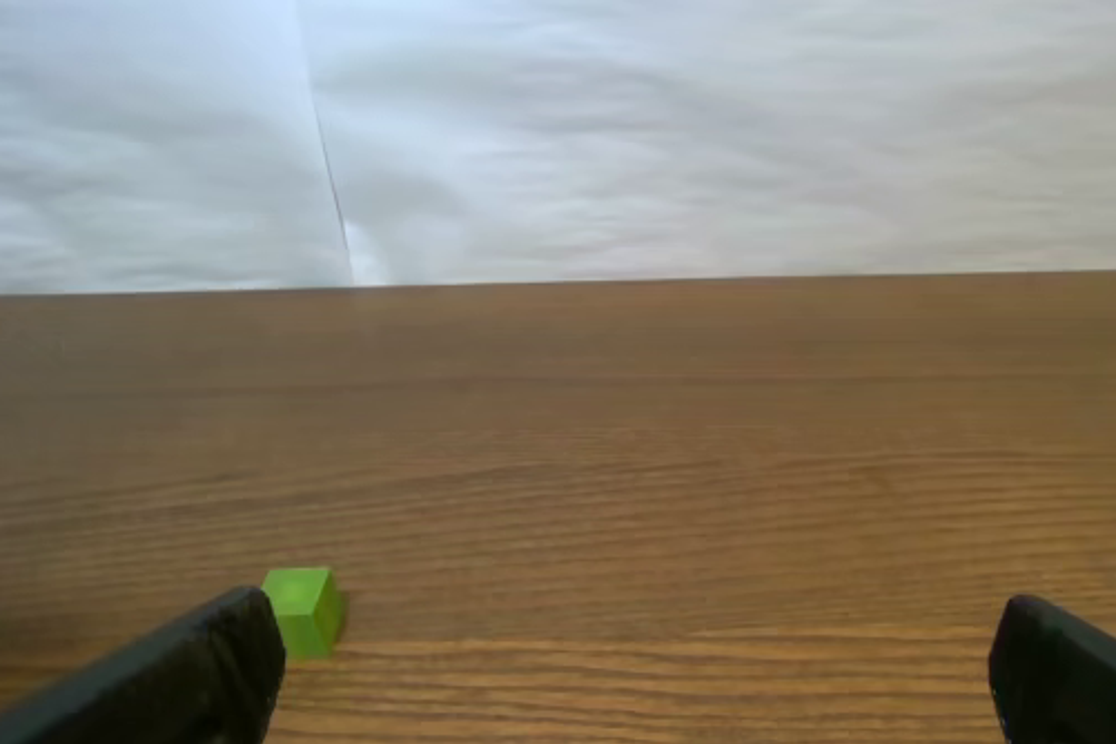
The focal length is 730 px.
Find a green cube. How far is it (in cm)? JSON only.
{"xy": [301, 589], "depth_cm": 30.4}
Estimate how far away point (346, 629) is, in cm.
31.6
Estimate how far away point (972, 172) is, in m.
0.59
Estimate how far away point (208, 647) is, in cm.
8.3
